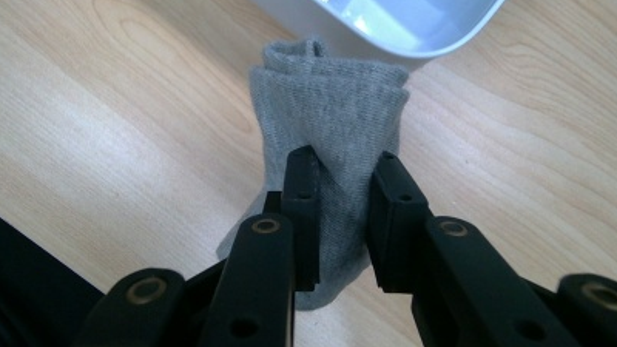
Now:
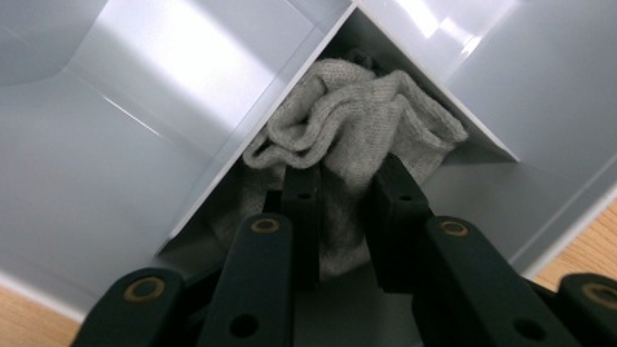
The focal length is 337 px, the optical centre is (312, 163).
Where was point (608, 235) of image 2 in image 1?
[603, 112]
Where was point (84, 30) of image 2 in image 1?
out of view
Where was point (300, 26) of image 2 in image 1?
out of view
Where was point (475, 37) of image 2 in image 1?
out of view
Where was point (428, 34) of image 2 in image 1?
out of view
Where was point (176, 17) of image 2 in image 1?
out of view
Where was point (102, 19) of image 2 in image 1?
out of view
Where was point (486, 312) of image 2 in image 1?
on the gripper
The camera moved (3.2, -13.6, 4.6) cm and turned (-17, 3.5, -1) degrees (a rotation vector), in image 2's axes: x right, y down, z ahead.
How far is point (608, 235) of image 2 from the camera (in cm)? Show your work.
Same point in image 1: (603, 112)
Lens distortion: small
Without the rotation = (603, 112) rotated by (17, -3.5, 1) degrees = (594, 13)
Disparity in y = 13 − 235 = -222 px
Pixels from centre = 13 − 163 = -150 px
Depth = (focal length × move down − pixels from centre × move ahead) ÷ disparity = (337 × (-13.6) − (-150) × 4.6) ÷ (-222) = (-4583.2 − (-690)) ÷ (-222) = -3893.2 ÷ (-222) = 17.5 cm
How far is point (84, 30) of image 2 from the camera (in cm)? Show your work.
Same point in image 1: out of view, so can't triangulate
Depth ≈ 11.1 cm
